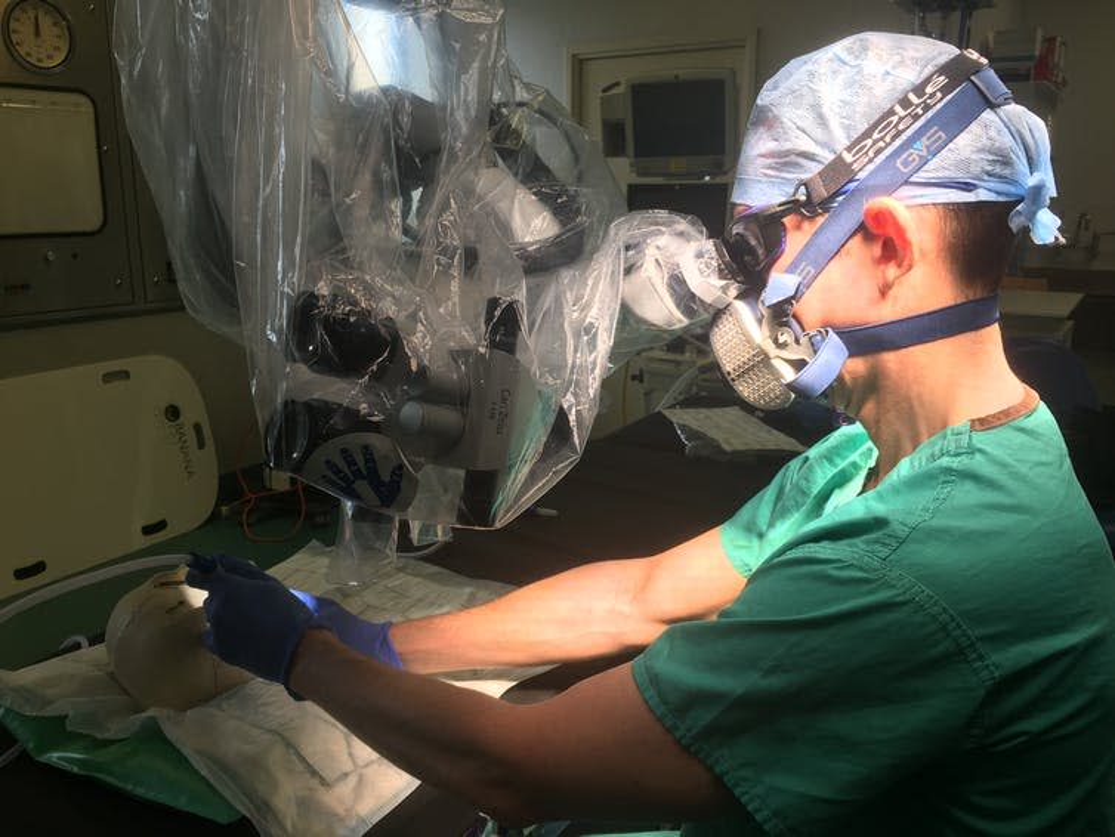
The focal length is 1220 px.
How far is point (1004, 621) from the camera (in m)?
0.727
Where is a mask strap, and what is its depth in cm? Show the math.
Position in the image: (893, 173)
Edge pixels: (763, 303), (997, 76)
Apparent size = √((997 - 763)² + (303 - 76)²) = 326 px
Real size ≈ 22.5 cm
Distance = focal length × real size / apparent size = 1220 × 22.5 / 326 = 84.2 cm
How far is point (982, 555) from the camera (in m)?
0.739
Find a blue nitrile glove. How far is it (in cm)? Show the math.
Position in the image: (249, 615)
Edge pixels: (200, 555), (296, 695)
Apparent size = √((296 - 200)² + (695 - 555)²) = 170 px
Real size ≈ 12.4 cm
Distance = focal length × real size / apparent size = 1220 × 12.4 / 170 = 89.0 cm
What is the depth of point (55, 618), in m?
1.193
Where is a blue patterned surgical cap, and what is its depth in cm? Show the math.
Position in the image: (859, 98)
Edge pixels: (756, 101), (1052, 166)
Apparent size = √((1052 - 756)² + (166 - 101)²) = 303 px
Real size ≈ 21.8 cm
Distance = focal length × real size / apparent size = 1220 × 21.8 / 303 = 87.8 cm
